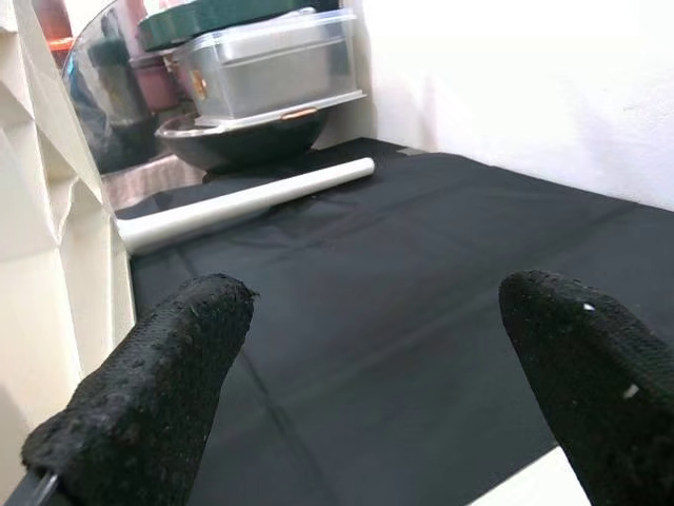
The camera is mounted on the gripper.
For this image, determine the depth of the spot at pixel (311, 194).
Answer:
65.9 cm.
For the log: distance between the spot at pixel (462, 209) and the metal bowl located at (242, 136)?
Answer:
42.5 cm.
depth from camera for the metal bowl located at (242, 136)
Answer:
76.2 cm.
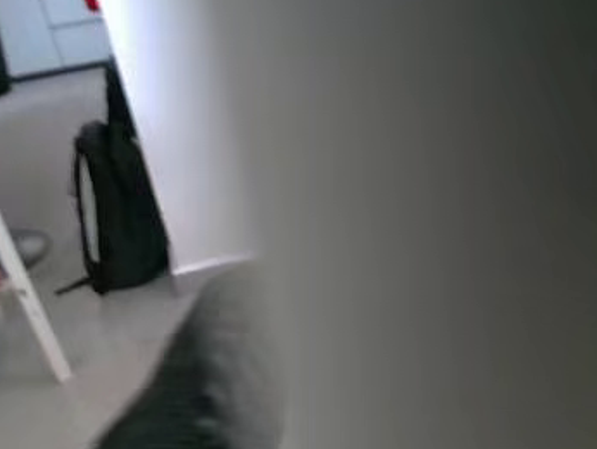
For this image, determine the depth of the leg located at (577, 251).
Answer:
6.3 cm.
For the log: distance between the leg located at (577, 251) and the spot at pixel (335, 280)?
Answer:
2.9 cm.
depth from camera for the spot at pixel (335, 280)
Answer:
8.2 cm.
